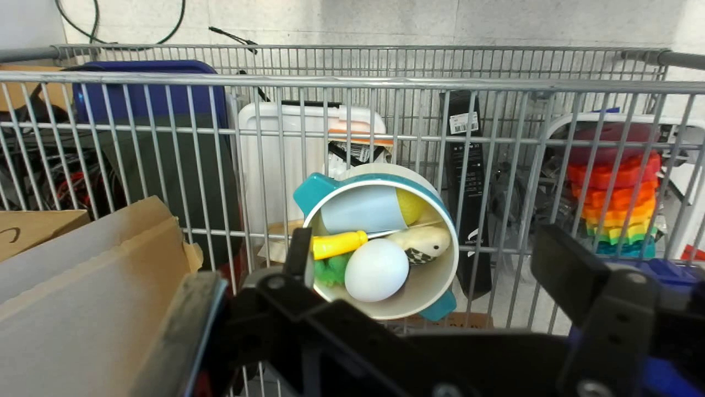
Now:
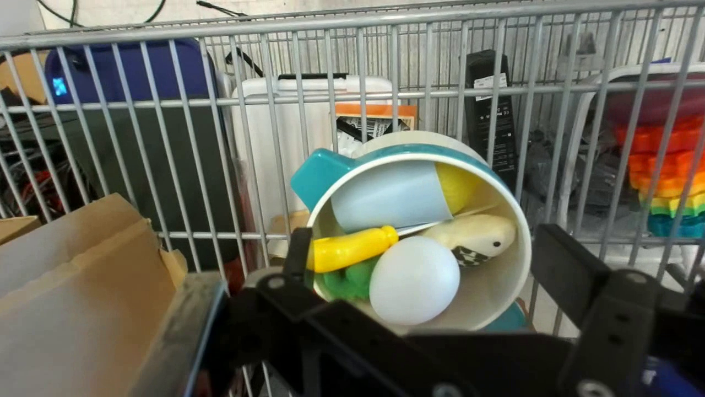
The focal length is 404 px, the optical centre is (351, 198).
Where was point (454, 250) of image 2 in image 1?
[406, 250]
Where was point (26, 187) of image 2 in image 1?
[60, 185]
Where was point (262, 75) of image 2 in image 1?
[266, 99]
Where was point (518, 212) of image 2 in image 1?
[450, 227]
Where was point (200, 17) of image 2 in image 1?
[212, 42]
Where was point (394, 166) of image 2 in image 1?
[368, 188]
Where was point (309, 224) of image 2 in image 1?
[305, 225]
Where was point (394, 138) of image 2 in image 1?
[370, 167]
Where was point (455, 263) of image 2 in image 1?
[406, 260]
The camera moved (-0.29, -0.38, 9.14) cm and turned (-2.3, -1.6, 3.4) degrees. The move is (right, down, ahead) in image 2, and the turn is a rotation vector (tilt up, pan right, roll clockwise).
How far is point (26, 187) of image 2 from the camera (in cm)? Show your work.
In image 1: (60, 185)
Lens distortion: small
With the camera's turn undone = (60, 185) rotated by (2.3, 1.6, -3.4) degrees = (76, 186)
Parallax in x = 76 − 26 = 50 px
Pixels from centre = 76 − 351 = -275 px
Depth = (focal length × move right − pixels from centre × move ahead) ÷ parallax = (404 × (-0.29) − (-275) × 9.14) ÷ 50 = (-117.16 − (-2513.5)) ÷ 50 = 2396.34 ÷ 50 = 47.9 cm
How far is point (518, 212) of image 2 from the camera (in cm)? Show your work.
In image 1: (450, 227)
Lens distortion: small
With the camera's turn undone = (450, 227) rotated by (2.3, 1.6, -3.4) degrees = (463, 205)
Parallax in x = 463 − 518 = -55 px
Pixels from centre = 463 − 351 = 112 px
Depth = (focal length × move right − pixels from centre × move ahead) ÷ parallax = (404 × (-0.29) − 112 × 9.14) ÷ (-55) = (-117.16 − 1023.68) ÷ (-55) = -1140.84 ÷ (-55) = 20.7 cm
